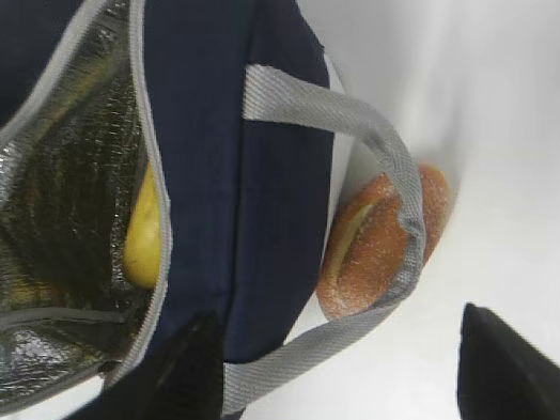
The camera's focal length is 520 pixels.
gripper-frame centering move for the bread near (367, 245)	Right: 18 mm / down: 51 mm.
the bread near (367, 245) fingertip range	170 mm.
